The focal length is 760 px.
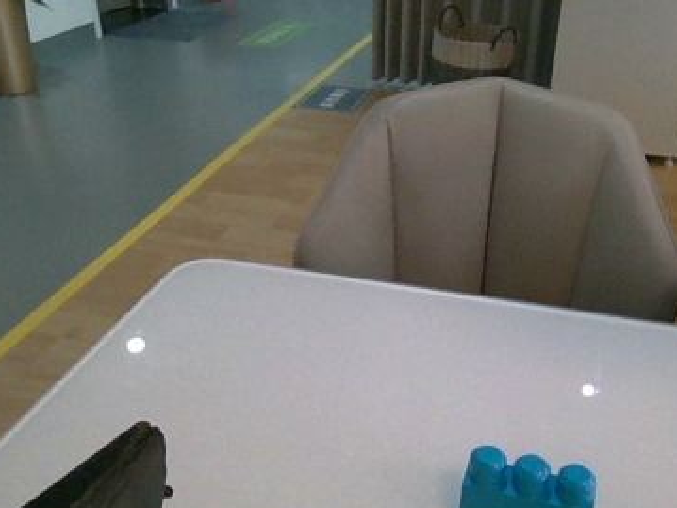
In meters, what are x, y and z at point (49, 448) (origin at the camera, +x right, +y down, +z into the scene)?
(-0.243, 0.165, 0.647)

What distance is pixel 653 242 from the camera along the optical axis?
2.749ft

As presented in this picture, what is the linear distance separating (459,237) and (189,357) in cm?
37.5

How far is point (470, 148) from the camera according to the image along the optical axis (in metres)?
0.91

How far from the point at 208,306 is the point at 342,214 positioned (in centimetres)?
20.6

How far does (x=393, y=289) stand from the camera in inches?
34.54

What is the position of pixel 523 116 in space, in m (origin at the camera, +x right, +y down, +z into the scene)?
(0.218, -0.161, 0.880)

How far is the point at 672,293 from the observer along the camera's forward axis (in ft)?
2.76

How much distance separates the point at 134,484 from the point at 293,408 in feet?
2.00

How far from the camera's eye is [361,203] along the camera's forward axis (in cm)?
93.9

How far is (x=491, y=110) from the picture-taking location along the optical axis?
2.933 ft

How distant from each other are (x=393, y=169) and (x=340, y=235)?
0.10 m

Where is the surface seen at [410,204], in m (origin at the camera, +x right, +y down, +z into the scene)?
(0.091, -0.060, 0.945)

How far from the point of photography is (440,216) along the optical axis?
37.09 inches

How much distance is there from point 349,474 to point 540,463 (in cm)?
16.2

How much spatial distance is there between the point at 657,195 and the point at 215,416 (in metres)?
0.55

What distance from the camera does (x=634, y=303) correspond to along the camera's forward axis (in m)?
0.88

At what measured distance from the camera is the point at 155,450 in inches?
3.79
